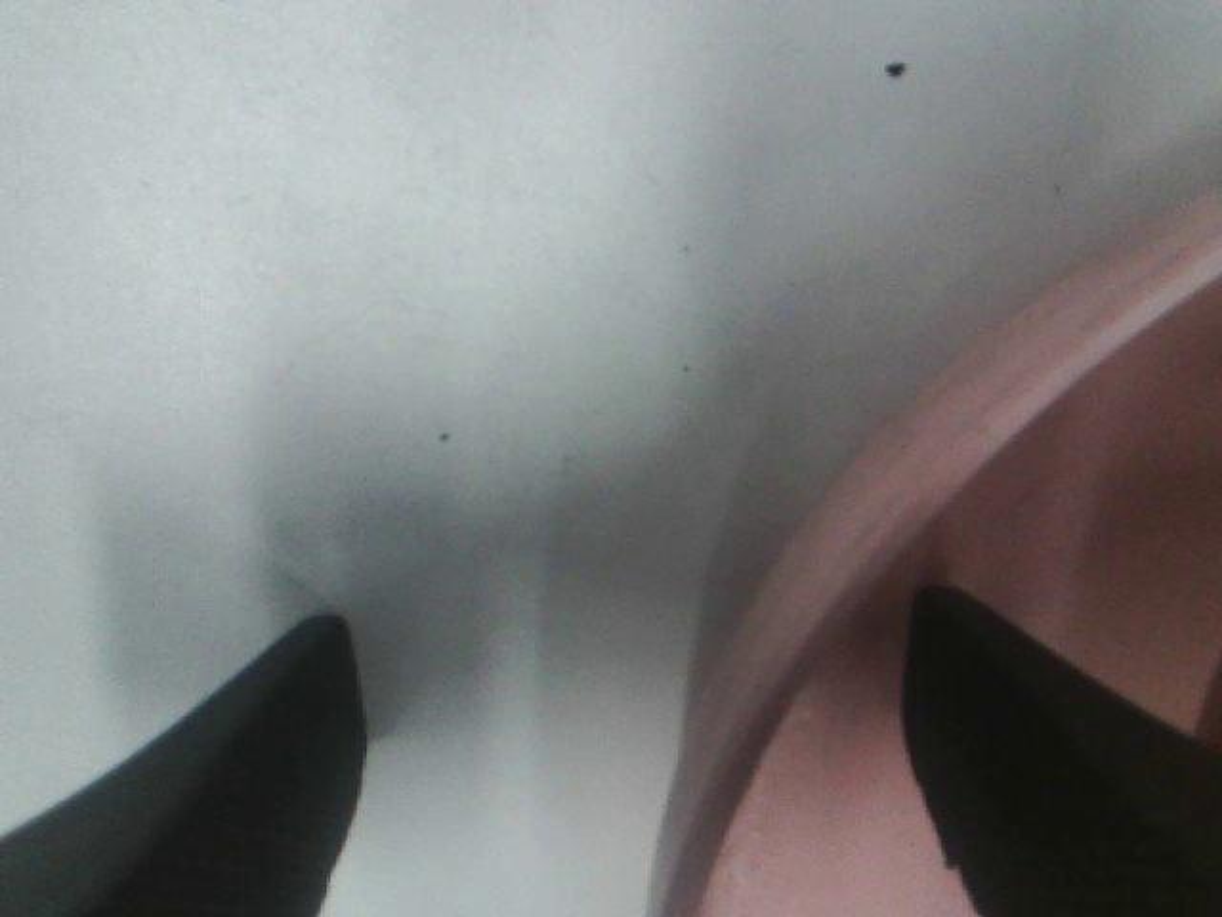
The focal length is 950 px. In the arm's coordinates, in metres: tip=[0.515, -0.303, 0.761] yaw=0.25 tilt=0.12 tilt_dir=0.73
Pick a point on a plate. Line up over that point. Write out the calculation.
Plate: at (860, 518)
Spot straight below the gripper: (612, 666)
Gap right in the image ≈ 0.029 m
Gap up in the image ≈ 0.021 m
Image right, in the arm's axes = (cos(yaw), sin(yaw)) = (cos(0.25), sin(0.25)) = (0.969, 0.247)
Image up, in the arm's axes = (-sin(yaw), cos(yaw)) = (-0.247, 0.969)
Move = gap right × image right + gap up × image up = 0.029 × (0.969, 0.247) + 0.021 × (-0.247, 0.969) = (0.023, 0.028) m
Target = tip + move = (0.515, -0.303) + (0.023, 0.028) = (0.538, -0.275) m
Length of the move = √(0.023² + 0.028²) = 0.036 m
Lined up to begin with (within 0.02 m)? 0.036 ≥ 0.02, so no
